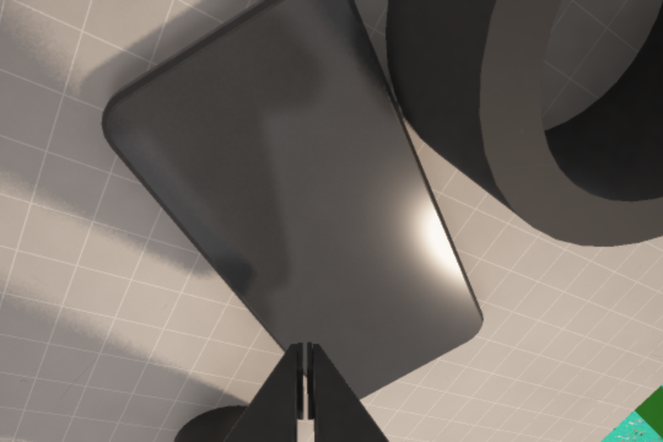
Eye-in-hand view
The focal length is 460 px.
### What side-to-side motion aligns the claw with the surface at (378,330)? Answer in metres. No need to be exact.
0.03 to the right

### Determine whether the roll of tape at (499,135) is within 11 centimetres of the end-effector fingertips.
Yes.

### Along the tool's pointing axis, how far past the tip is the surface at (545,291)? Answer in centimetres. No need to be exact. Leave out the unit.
6

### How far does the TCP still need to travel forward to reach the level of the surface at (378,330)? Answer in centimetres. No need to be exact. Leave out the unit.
3

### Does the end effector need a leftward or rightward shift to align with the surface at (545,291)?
right

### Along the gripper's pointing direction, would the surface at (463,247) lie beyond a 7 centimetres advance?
No.

